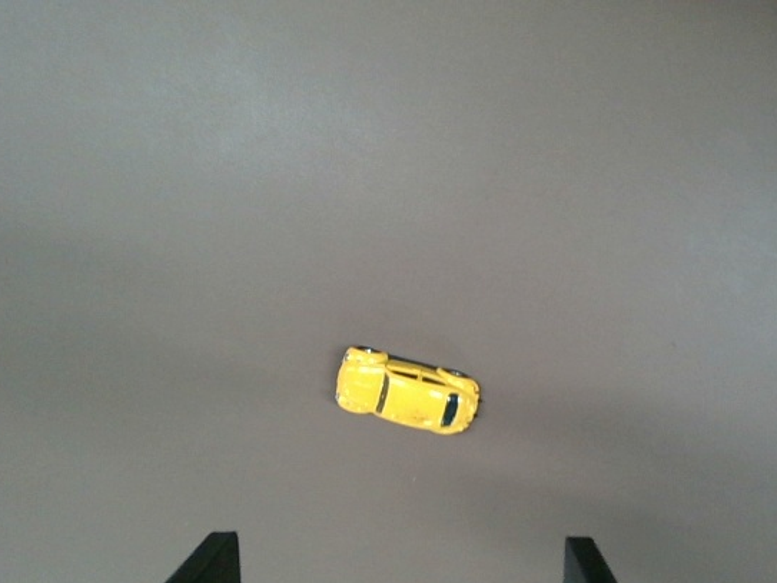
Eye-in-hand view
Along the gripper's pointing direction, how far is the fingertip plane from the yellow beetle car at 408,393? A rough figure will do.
Around 9 inches.
